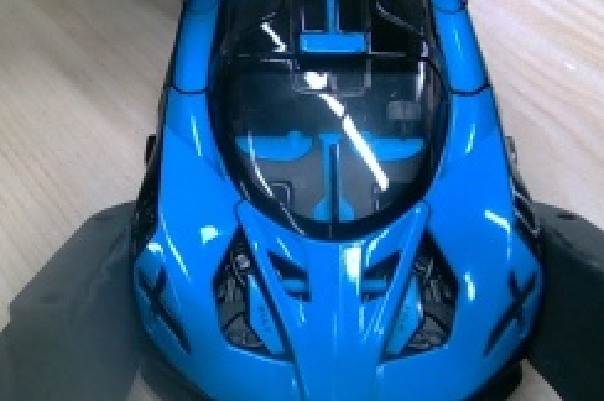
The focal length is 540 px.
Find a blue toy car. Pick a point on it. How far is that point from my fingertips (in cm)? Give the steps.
Where the fingertips would meet: pixel (321, 236), depth ~ 11.2 cm
Blue toy car: pixel (335, 233), depth ~ 7.6 cm
Ahead = object depth - fingertip depth = 7.6 - 11.2 = -3.6 cm
Right of the fingertips ~ -0.1 cm
Down from the fingertips ~ -0.2 cm
Straight-line distance = sqrt(ahead**2 + right**2 + down**2) = sqrt((-3.6)**2 + (-0.1)**2 + (-0.2)**2) = 3.6 cm
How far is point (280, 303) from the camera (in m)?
0.07
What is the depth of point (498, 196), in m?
0.08
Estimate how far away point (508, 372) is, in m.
0.07
